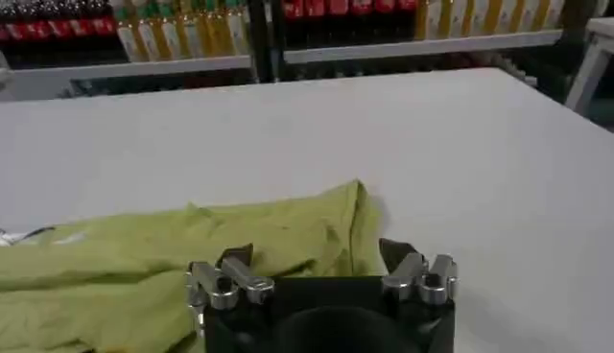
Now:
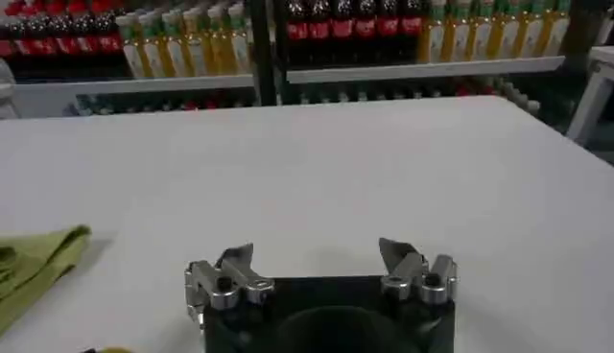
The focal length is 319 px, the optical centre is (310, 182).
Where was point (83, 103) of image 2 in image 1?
[79, 88]
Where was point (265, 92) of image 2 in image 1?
[262, 73]
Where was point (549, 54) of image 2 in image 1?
[547, 27]
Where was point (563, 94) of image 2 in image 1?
[560, 68]
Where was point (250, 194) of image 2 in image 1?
[255, 166]
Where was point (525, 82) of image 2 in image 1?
[523, 57]
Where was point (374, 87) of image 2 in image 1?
[372, 66]
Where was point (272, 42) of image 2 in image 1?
[269, 22]
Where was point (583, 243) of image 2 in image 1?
[574, 202]
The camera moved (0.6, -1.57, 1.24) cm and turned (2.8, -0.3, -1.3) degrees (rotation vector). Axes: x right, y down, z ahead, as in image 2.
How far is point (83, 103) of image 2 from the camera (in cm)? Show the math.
In image 1: (79, 88)
Lens distortion: small
Without the rotation = (79, 88) rotated by (-2.8, 0.3, 1.3) degrees = (87, 100)
Shift in x = 87 - 83 = 4 px, too small to triangulate
Depth: about 131.3 cm
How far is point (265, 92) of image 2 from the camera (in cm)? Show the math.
In image 1: (262, 73)
Lens distortion: small
Without the rotation = (262, 73) rotated by (-2.8, 0.3, 1.3) degrees = (267, 89)
Shift in y = 89 - 92 = -3 px, too small to triangulate
Depth: about 100.1 cm
